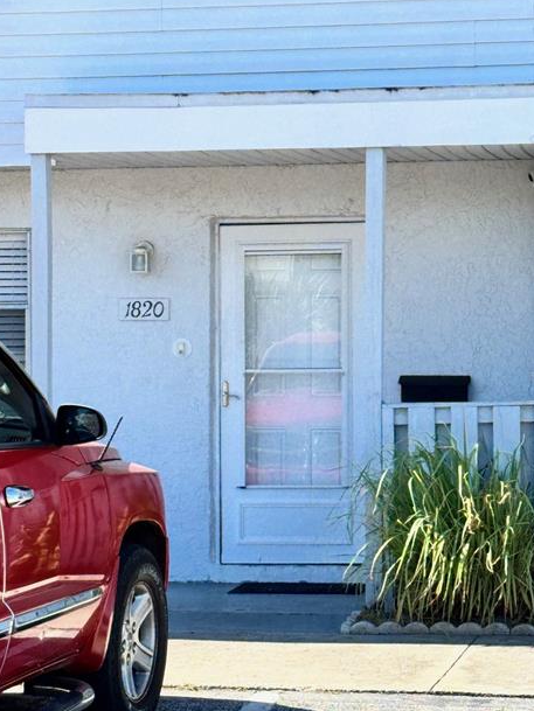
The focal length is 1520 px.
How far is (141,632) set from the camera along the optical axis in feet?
21.4

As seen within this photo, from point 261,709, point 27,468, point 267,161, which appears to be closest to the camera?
point 27,468

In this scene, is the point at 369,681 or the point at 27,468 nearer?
the point at 27,468

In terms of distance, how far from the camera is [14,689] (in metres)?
7.06

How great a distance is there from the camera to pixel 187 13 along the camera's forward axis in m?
10.5

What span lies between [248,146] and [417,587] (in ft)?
9.41

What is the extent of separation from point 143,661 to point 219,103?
4.09 meters

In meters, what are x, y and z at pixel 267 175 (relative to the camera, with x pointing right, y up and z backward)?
(0.00, 1.26, -10.66)

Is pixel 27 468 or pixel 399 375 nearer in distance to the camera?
pixel 27 468

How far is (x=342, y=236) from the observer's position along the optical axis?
1064 cm

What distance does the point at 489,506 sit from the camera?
27.5 ft

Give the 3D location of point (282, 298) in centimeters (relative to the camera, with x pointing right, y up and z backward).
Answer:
(11, 40, -1074)

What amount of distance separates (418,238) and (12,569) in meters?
5.87

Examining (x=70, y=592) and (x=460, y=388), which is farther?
(x=460, y=388)

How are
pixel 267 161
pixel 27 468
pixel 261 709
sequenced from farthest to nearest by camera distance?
pixel 267 161, pixel 261 709, pixel 27 468

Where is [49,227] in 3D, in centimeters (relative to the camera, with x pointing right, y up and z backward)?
(-137, 81, -959)

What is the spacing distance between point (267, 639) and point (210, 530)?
212 cm

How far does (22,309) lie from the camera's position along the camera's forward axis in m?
10.9

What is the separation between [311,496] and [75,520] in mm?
4948

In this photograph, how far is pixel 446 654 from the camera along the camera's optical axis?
8.05 meters

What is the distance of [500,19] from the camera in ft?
33.5

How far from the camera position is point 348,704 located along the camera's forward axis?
7.07 m

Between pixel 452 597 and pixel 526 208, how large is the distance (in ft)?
10.1
